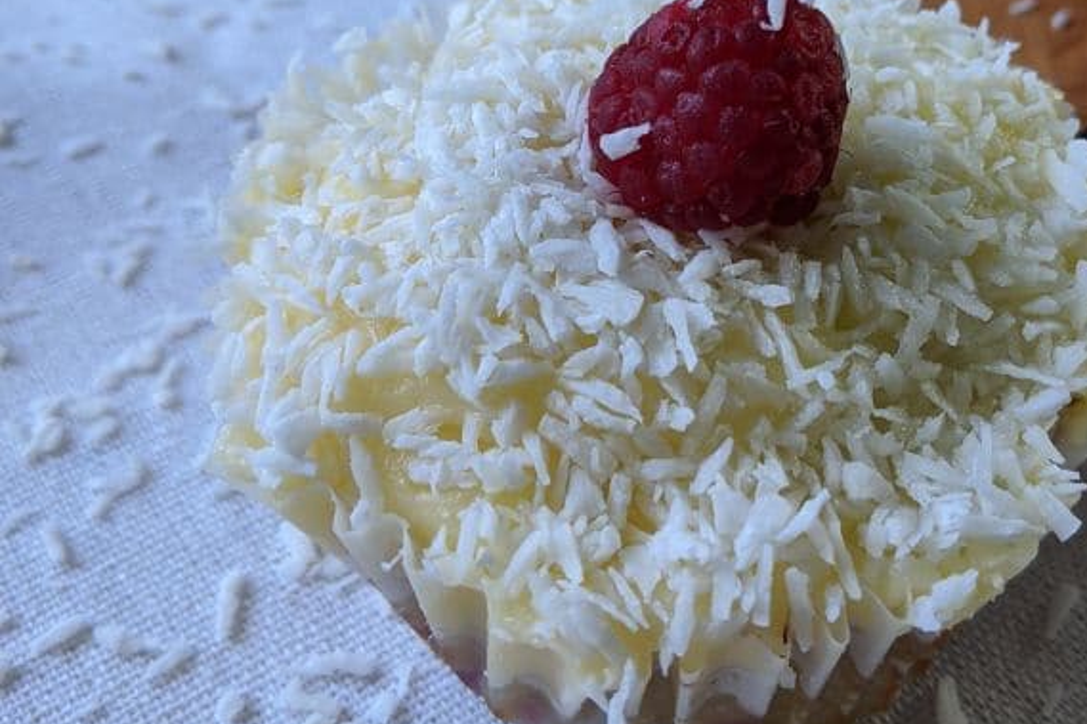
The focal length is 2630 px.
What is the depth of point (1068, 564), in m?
0.244
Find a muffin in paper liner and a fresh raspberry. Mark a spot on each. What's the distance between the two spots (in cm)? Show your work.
Muffin in paper liner: pixel (669, 369), depth: about 20.9 cm
Fresh raspberry: pixel (723, 107), depth: about 21.0 cm
Gap in the image plane: about 2.1 cm
Depth gap = 21.0 - 20.9 = 0.1 cm
Straight-line distance = sqrt(gap in the image plane^2 + depth gap^2) = sqrt(2.1^2 + 0.1^2) = 2.1 cm
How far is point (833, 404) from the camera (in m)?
0.211
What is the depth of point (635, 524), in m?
0.210
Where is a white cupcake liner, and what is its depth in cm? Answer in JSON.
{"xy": [663, 698], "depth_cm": 21.1}
